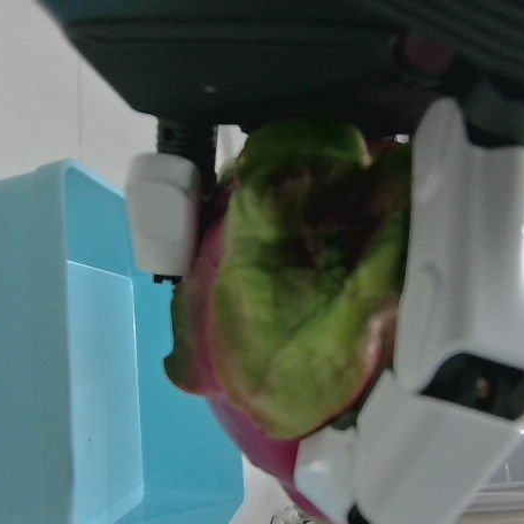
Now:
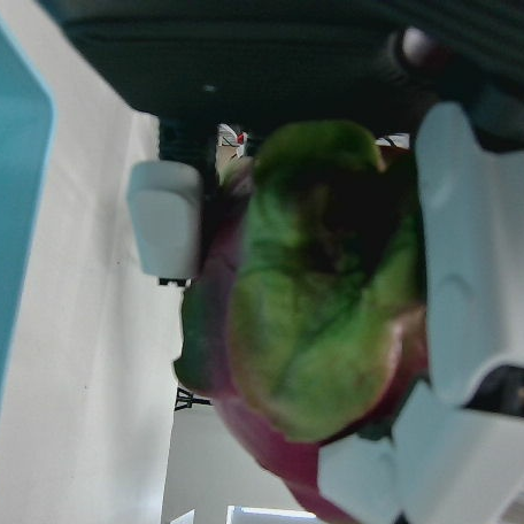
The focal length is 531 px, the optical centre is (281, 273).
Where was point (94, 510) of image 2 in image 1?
hidden
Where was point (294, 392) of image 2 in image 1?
moved
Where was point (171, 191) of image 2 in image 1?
moved
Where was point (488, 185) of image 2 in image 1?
moved
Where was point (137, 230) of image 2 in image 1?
moved
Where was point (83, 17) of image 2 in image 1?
on the gripper
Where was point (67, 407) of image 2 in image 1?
hidden
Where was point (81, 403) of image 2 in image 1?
hidden
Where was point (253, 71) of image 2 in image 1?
on the gripper
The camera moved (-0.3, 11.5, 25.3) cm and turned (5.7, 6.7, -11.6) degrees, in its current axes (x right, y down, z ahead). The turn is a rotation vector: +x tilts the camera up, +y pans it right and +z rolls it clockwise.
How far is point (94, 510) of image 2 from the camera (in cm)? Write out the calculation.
Same point in image 1: hidden, so can't triangulate
Estimated depth ≈ 74.2 cm
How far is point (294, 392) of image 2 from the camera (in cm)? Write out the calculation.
Same point in image 1: it moved, so can't triangulate
Estimated depth ≈ 9.2 cm
